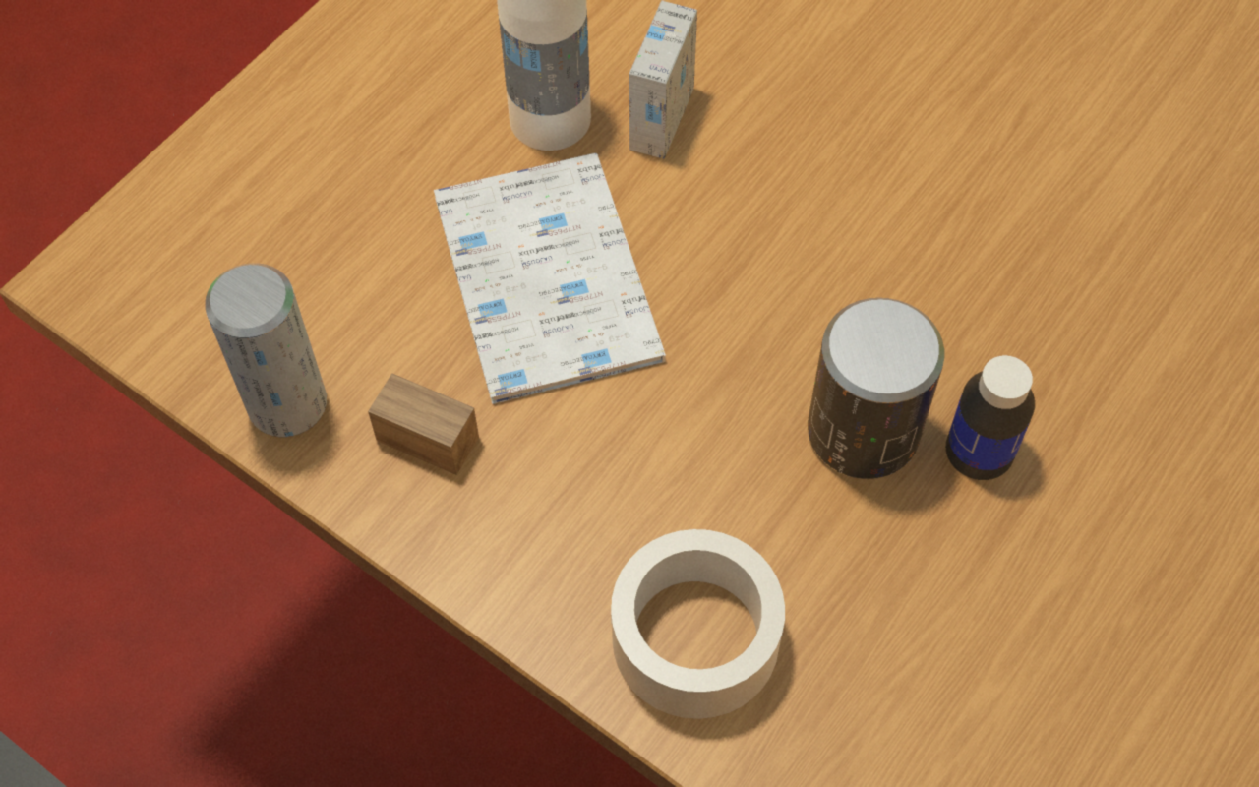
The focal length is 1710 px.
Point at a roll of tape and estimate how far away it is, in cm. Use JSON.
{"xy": [708, 567], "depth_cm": 105.1}
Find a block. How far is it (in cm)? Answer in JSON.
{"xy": [424, 423], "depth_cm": 108.4}
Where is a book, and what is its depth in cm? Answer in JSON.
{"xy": [547, 278], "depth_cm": 117.3}
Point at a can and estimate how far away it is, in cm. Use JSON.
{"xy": [267, 348], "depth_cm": 102.5}
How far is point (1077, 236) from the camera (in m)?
1.200
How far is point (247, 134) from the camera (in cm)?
124.8
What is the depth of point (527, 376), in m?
1.135
